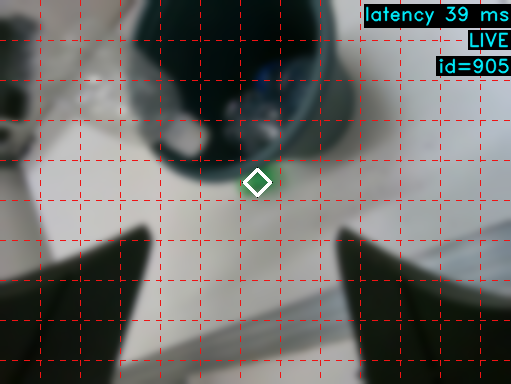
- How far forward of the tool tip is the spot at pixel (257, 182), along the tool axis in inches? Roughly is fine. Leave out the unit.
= 10
